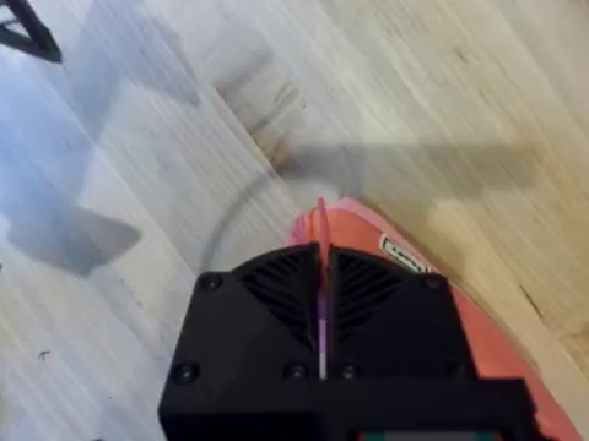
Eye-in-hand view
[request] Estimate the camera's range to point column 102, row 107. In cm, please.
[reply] 32.0
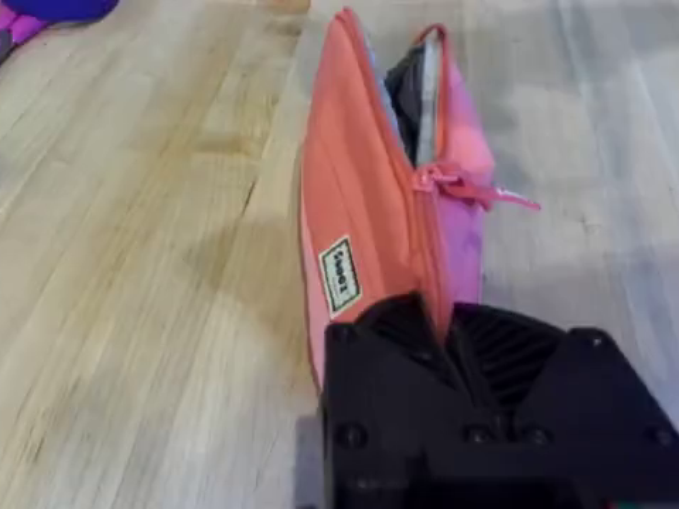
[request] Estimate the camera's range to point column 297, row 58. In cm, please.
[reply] 40.0
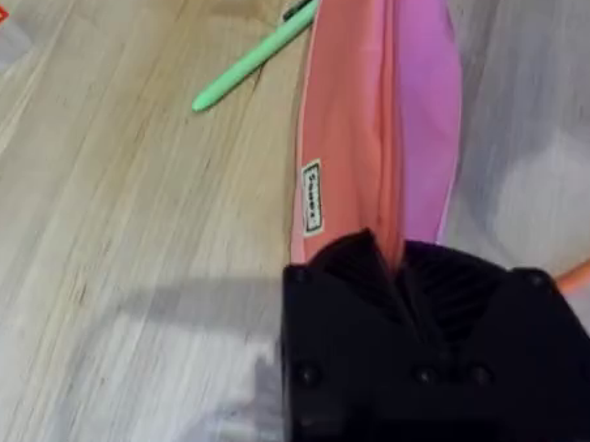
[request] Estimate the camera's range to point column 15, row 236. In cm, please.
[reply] 27.7
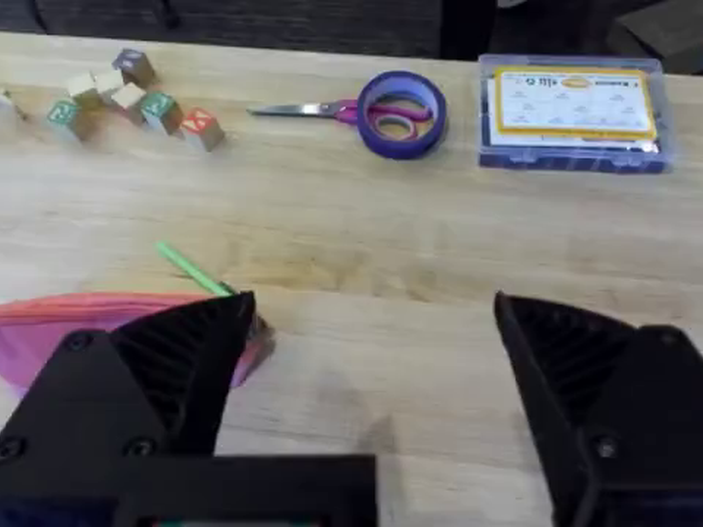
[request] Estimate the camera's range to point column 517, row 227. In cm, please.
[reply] 53.0
